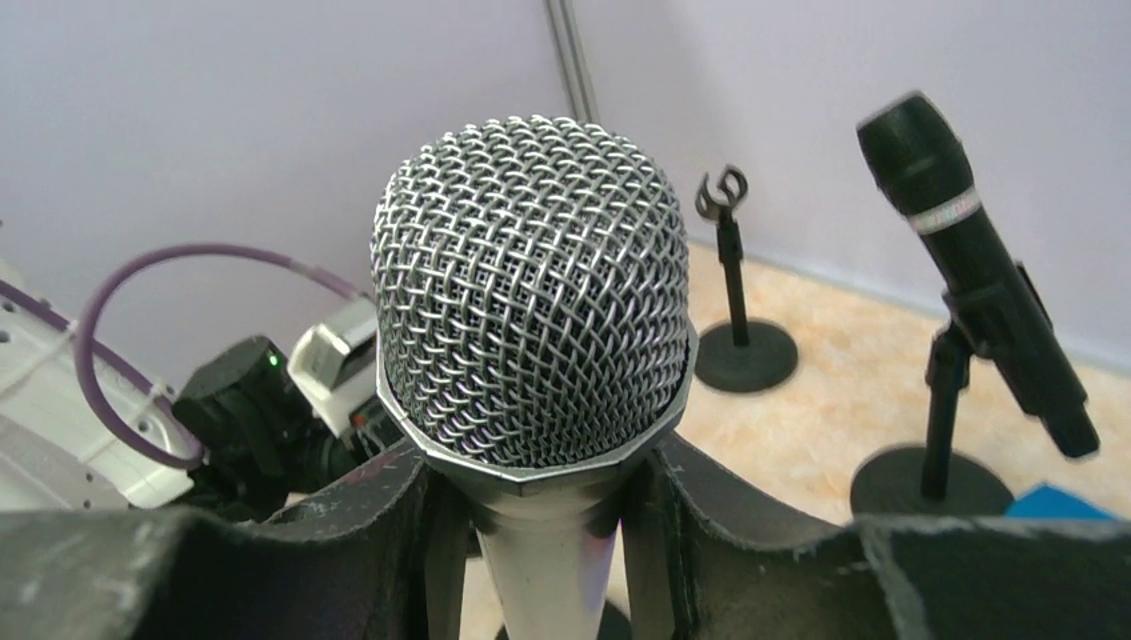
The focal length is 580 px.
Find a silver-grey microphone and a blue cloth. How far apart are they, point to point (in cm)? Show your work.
Silver-grey microphone: at (535, 334), depth ≈ 7.7 cm
Blue cloth: at (1046, 503), depth ≈ 39.9 cm
Difference across the image ≈ 36.2 cm
Depth difference = 39.9 - 7.7 = 32.2 cm
Total distance = sqrt(difference across the image^2 + depth difference^2) = sqrt(36.2^2 + 32.2^2) = 48.4 cm
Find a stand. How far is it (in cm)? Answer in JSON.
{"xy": [959, 490], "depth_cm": 43.2}
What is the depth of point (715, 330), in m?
0.661
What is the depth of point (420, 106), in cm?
78.5
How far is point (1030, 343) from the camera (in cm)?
31.7
